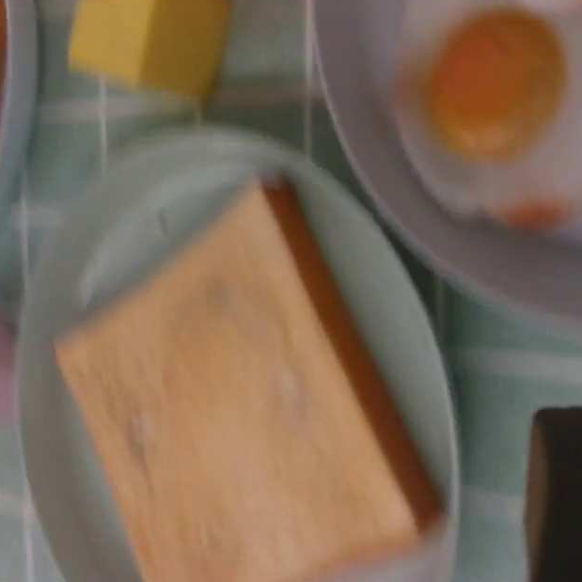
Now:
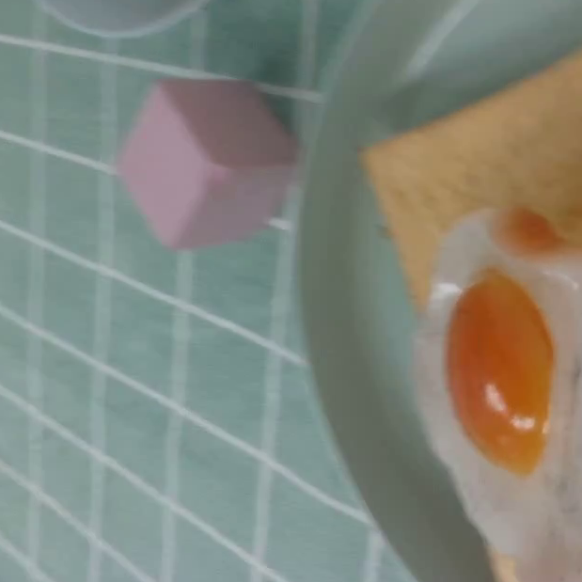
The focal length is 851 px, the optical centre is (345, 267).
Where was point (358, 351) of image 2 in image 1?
[77, 491]
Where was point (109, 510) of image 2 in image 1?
out of view
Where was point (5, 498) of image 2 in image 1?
out of view
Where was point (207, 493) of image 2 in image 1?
out of view
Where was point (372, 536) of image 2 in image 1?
out of view
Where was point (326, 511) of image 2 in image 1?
out of view
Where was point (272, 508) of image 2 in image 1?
out of view
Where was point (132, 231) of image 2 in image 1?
out of view
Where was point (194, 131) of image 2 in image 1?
out of view
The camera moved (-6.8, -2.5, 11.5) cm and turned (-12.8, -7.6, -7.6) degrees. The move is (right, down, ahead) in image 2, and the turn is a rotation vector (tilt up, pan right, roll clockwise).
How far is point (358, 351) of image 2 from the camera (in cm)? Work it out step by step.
In image 1: (77, 491)
Lens distortion: small
With the camera's turn undone = (77, 491) rotated by (12.8, 7.6, 7.6) degrees = (189, 265)
Shift in x = 189 - 358 = -169 px
Pixels from centre = 189 - 345 = -156 px
Depth = (focal length * move right - pixels from centre * move ahead) / shift = (851 * (-6.8) - (-156) * 11.5) / (-169) = (-5786.8 - (-1794)) / (-169) = -3992.8 / (-169) = 23.6 cm
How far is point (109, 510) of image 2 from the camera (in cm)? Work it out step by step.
In image 1: out of view, so can't triangulate
Depth: about 36.0 cm
